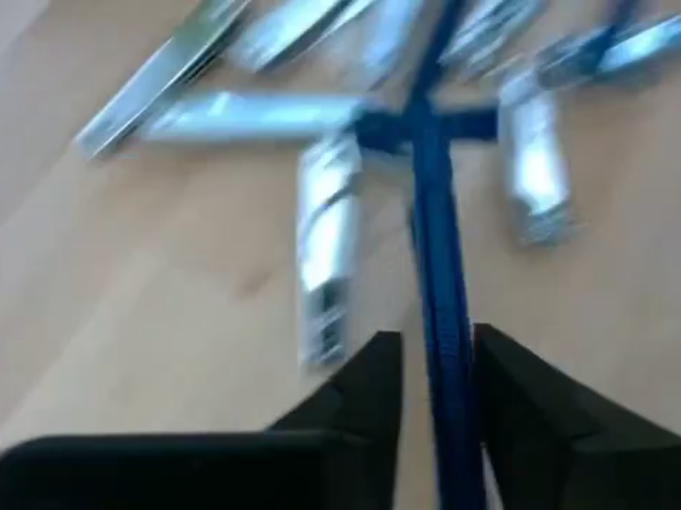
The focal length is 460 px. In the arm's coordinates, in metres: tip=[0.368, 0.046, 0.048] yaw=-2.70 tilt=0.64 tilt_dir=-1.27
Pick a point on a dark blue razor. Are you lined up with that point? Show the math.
Dark blue razor: at (434, 241)
Where the gripper would land, going straight down: (434, 339)
Offset right in the image ≈ 0.000 m
Offset up in the image ≈ 0.024 m
Image right, in the arm's axes = (cos(yaw), sin(yaw)) = (cos(-2.70), sin(-2.70)) = (-0.904, -0.427)
Image up, in the arm's axes = (-sin(yaw), cos(yaw)) = (0.427, -0.904)
Move = offset right · image right + offset up · image up = 0.000 · (-0.904, -0.427) + 0.024 · (0.427, -0.904) = (0.010, -0.022) m
Target = tip + move = (0.368, 0.046) + (0.010, -0.022) = (0.378, 0.024) m
Length of the move = √(0.010² + (-0.022)²) = 0.024 m
Lined up (within 0.02 m)? 0.024 ≥ 0.02, so no
